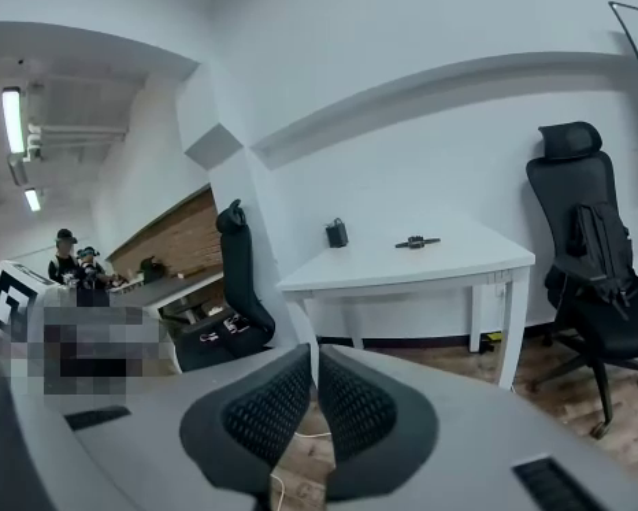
How far is the spot at (141, 197) from where the picture was taken in feet? Answer in JSON.
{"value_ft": 7.6}
Where along the depth axis is the spot at (429, 326), counting from the camera in feet? Answer in JSON.
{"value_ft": 4.4}
What's the depth to the spot at (366, 123) in feet? Answer in JSON.
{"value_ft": 3.7}
Find the depth of the spot at (295, 196). [feet] Answer in JSON.
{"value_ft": 4.8}
Has the spot at (345, 136) got more than 7.9 ft of space between it and the camera? Answer in JSON.
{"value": false}
how far is it the spot at (378, 97) to the spot at (366, 123)
[feet] Answer in JSON.
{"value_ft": 0.6}
